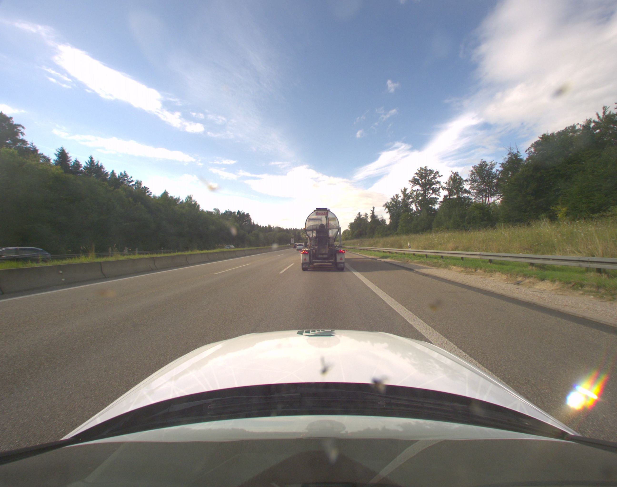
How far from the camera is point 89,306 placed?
5800 millimetres

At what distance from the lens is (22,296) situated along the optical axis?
7223 millimetres

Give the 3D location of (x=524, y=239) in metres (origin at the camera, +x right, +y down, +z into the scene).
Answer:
(11.95, -0.13, 13.03)

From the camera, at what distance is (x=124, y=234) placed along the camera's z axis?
38563 millimetres

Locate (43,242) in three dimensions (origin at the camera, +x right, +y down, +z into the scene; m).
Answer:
(-30.50, 0.05, 26.11)

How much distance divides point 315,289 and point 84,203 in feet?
130

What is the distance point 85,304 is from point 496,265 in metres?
14.9

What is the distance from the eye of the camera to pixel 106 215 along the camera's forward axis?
3483 centimetres

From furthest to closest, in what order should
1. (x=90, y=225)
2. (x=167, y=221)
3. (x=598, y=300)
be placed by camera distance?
(x=167, y=221)
(x=90, y=225)
(x=598, y=300)

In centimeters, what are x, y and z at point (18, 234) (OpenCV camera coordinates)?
(-3195, -84, 2507)

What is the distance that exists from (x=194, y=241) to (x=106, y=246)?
84.5ft

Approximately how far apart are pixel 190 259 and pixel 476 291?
18.8 meters

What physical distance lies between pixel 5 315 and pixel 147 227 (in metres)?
41.6

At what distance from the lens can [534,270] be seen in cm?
859

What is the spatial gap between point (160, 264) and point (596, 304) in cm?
1919

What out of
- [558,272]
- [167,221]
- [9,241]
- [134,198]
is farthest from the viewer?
[167,221]

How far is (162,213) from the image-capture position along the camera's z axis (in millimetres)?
46699

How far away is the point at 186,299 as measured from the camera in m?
6.55

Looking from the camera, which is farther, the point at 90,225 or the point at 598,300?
the point at 90,225

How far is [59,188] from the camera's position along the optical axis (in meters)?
33.0

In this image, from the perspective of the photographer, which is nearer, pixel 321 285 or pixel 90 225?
pixel 321 285

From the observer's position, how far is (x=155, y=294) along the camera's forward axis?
23.6 feet
